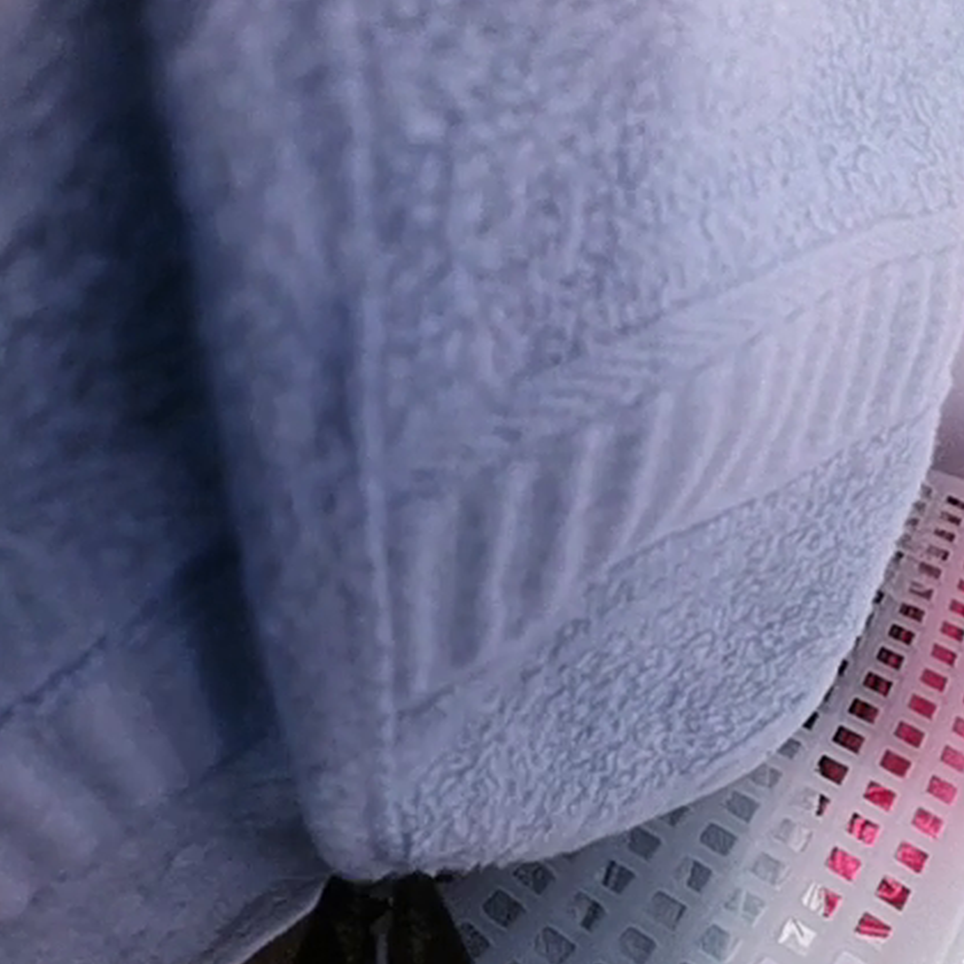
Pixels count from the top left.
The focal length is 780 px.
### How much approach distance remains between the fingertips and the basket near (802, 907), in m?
0.02 m

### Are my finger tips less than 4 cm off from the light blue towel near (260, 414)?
No

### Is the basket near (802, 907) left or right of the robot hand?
Right

